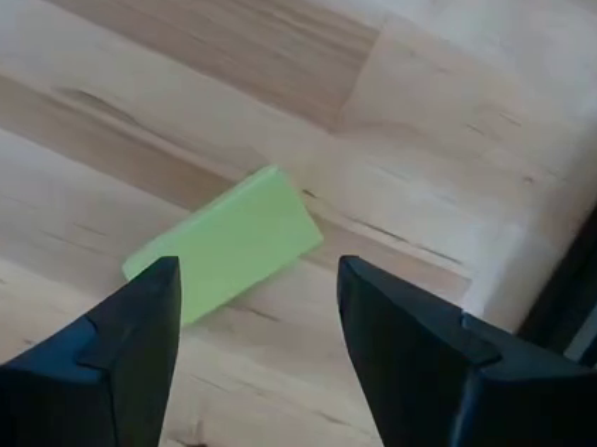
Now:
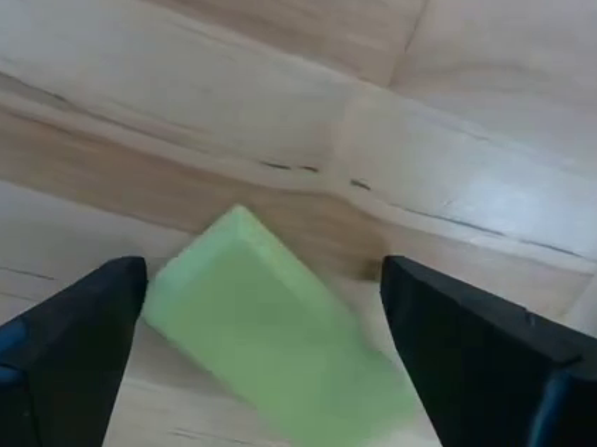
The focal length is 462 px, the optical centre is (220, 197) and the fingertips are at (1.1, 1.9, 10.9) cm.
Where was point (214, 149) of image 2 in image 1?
[217, 158]
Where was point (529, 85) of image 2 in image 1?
[420, 142]
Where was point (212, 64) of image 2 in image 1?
[223, 106]
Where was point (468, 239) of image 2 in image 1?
[383, 241]
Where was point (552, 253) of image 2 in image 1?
[442, 259]
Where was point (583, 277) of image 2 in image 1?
[465, 280]
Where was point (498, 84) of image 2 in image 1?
[400, 138]
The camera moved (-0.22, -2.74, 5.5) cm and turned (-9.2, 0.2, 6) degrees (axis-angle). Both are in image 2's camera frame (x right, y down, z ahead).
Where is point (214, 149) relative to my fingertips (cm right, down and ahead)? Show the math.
Match in image 1: (217, 158)
Lens distortion: small
Without the rotation = (217, 158) rotated by (9.2, -0.2, -6) degrees = (207, 82)
Shift in y = 82 - 149 = -67 px
Pixels from centre = 82 - 197 = -115 px
Depth = (focal length * move down - pixels from centre * move ahead) / shift = (462 * (-2.74) - (-115) * 5.5) / (-67) = (-1265.88 - (-632.5)) / (-67) = -633.38 / (-67) = 9.5 cm
Right of the camera = (x - centre x) * depth / focal length = (214 - 220) * 9.5 / 462 = -0.1 cm
Down from the camera = (y - centre y) * depth / focal length = (149 - 197) * 9.5 / 462 = -1.0 cm
Offset = (right, down, depth) - fingertips = (-0.1, -1.0, 9.5) - (1.1, 1.9, 10.9) = (-1.2, -2.9, -1.4) cm
Between the fingers? no
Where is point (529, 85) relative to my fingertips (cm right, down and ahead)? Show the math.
Match in image 1: (420, 142)
Lens distortion: small
Without the rotation = (420, 142) rotated by (9.2, -0.2, -6) degrees = (414, 43)
Shift in x = 414 - 529 = -115 px
Pixels from centre = 414 - 220 = 194 px
Depth = (focal length * move right - pixels from centre * move ahead) / shift = (462 * (-0.22) - 194 * 5.5) / (-115) = (-101.64 - 1067) / (-115) = -1168.64 / (-115) = 10.2 cm
Right of the camera = (x - centre x) * depth / focal length = (529 - 220) * 10.2 / 462 = 6.8 cm
Down from the camera = (y - centre y) * depth / focal length = (85 - 197) * 10.2 / 462 = -2.5 cm
Offset = (right, down, depth) - fingertips = (6.8, -2.5, 10.2) - (1.1, 1.9, 10.9) = (5.7, -4.4, -0.7) cm
Between the fingers? no
